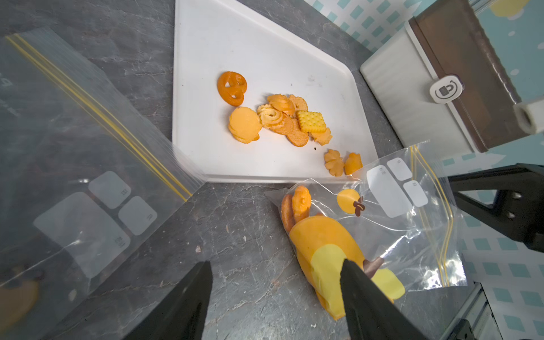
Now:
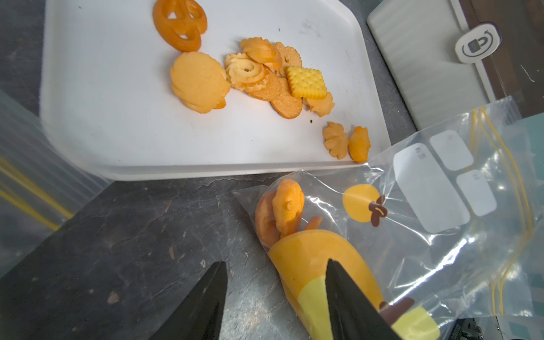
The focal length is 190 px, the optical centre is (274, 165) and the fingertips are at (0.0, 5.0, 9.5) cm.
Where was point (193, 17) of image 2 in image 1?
[239, 84]
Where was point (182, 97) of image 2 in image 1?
[235, 133]
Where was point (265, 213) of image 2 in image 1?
[287, 206]
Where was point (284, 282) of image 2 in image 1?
[300, 253]
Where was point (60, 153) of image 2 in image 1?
[179, 163]
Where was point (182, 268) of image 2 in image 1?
[233, 239]
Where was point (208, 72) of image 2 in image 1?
[250, 118]
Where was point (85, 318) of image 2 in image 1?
[185, 257]
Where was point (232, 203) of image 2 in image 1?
[262, 202]
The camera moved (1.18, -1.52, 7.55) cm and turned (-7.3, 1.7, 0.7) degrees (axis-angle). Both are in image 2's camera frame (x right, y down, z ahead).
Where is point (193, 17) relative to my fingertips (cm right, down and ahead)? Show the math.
Match in image 1: (239, 84)
Lens distortion: small
Without the rotation = (239, 84) rotated by (7.3, -1.7, -0.7) degrees = (229, 53)
Shift in x = 229 - 193 = 36 px
Pixels from centre = 229 - 274 = -45 px
Depth = (focal length * move right - pixels from centre * move ahead) / shift = (190 * 1.18 - (-45) * 7.55) / 36 = (224.2 - (-339.75)) / 36 = 563.95 / 36 = 15.7 cm
Right of the camera: about -6.7 cm
Down from the camera: about -11.4 cm
From the fingertips = (right, down, depth) - fingertips = (-6.7, -11.4, 15.7) - (0.0, 5.0, 9.5) = (-6.7, -16.4, 6.2) cm
Between the fingers? no
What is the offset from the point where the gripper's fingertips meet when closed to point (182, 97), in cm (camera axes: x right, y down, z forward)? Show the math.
Match in image 1: (235, 133)
Lens distortion: small
Without the rotation = (235, 133) rotated by (7.3, -1.7, -0.7) degrees = (227, 108)
Shift in x = 227 - 182 = 45 px
Pixels from centre = 227 - 274 = -47 px
Depth = (focal length * move right - pixels from centre * move ahead) / shift = (190 * 1.18 - (-47) * 7.55) / 45 = (224.2 - (-354.85)) / 45 = 579.05 / 45 = 12.9 cm
Right of the camera: about -6.2 cm
Down from the camera: about -4.3 cm
From the fingertips = (right, down, depth) - fingertips = (-6.2, -4.3, 12.9) - (0.0, 5.0, 9.5) = (-6.2, -9.3, 3.4) cm
Between the fingers? no
